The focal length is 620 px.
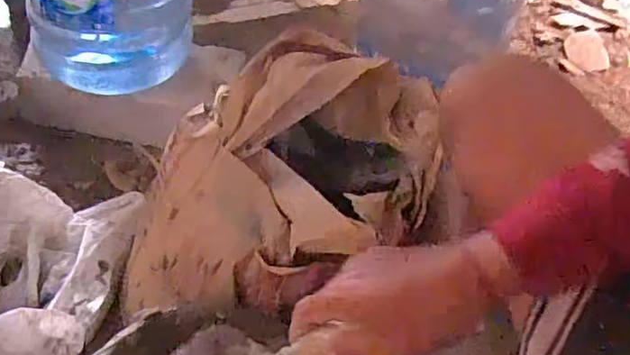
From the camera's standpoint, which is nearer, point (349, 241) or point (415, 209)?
point (349, 241)

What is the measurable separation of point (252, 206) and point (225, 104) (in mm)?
126

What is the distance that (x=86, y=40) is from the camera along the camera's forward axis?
85.1cm

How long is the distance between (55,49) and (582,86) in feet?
3.348

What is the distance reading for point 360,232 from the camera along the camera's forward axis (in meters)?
0.580

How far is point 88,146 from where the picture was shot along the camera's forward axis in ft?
3.097

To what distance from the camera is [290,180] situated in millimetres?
637

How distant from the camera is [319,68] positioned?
0.688 meters

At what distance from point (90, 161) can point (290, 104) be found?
42.5 cm

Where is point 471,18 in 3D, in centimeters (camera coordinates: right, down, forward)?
(23.7, -24.4, 97.6)

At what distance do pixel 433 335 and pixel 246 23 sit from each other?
99.9 centimetres

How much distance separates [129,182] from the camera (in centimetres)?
94.7

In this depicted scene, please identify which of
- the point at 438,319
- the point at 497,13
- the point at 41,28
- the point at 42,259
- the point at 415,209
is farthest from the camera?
the point at 497,13

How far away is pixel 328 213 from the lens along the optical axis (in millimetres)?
584

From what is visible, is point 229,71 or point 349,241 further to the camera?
point 229,71

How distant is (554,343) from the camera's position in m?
0.488

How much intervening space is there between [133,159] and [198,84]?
15.6 cm

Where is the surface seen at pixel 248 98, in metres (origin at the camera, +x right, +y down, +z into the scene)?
(-0.073, -0.086, 0.672)

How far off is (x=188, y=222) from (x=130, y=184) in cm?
34.3

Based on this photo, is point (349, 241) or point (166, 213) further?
point (166, 213)

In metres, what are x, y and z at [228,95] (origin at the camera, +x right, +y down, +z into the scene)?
(-0.097, -0.091, 0.684)

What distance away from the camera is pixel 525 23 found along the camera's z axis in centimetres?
144.8

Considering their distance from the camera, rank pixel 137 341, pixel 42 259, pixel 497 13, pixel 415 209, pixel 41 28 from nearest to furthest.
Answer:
pixel 137 341, pixel 415 209, pixel 42 259, pixel 41 28, pixel 497 13
